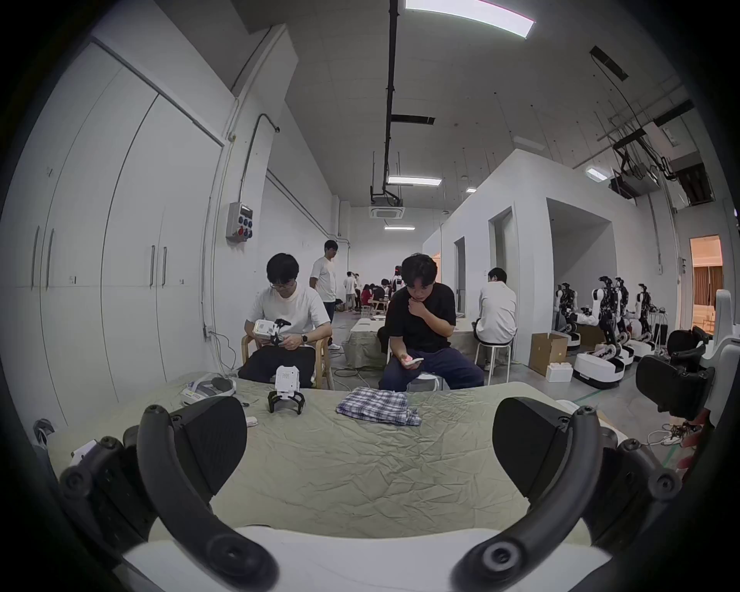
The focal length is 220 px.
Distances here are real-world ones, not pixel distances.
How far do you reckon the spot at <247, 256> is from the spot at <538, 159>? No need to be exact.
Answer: About 427 centimeters, straight-line.
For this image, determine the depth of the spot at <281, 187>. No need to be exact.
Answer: The camera is 428 centimeters from the spot at <281, 187>.
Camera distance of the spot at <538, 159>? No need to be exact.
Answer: 222 centimeters, roughly.
